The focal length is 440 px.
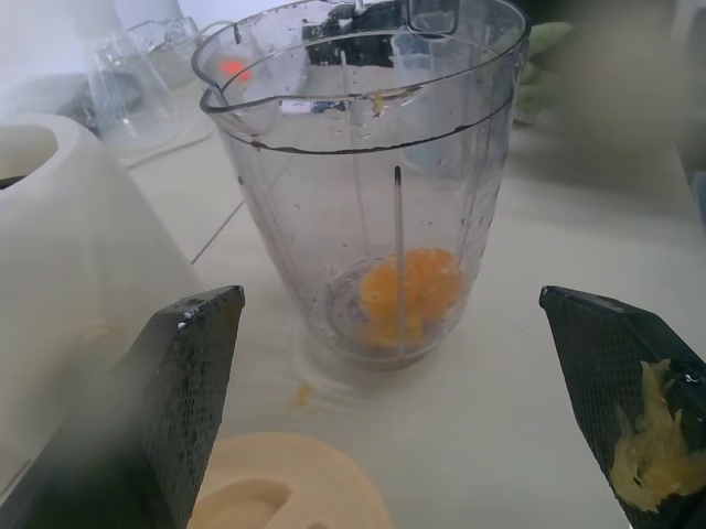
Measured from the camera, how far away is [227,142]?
162 millimetres

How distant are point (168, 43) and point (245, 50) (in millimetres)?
545

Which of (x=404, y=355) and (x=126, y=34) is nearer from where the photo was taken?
(x=404, y=355)

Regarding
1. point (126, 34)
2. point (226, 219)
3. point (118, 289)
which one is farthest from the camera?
point (126, 34)

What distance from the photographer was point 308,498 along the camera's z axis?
0.18m

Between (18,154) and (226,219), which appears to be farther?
(226,219)

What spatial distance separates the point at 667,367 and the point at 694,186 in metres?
0.38

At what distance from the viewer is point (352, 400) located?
0.784 feet

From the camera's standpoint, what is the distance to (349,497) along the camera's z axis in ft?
0.59

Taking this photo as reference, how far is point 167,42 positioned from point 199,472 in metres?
0.72

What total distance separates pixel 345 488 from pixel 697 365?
15.7 centimetres

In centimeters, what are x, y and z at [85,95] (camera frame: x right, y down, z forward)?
(-33.2, -21.8, 54.3)

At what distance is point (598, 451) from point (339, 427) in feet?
0.55

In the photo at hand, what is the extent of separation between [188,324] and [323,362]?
19.7cm

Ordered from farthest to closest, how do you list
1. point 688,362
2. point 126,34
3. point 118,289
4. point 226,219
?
point 126,34 → point 226,219 → point 118,289 → point 688,362

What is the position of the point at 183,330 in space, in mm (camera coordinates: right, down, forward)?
(-26, 10, 69)

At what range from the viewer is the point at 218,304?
0.09 m

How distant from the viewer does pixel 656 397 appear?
6.3cm

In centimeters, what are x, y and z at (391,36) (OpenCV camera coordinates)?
(2.1, -11.5, 21.4)

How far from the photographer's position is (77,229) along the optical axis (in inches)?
7.88

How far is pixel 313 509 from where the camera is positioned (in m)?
0.18

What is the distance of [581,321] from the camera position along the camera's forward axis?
8.4 cm
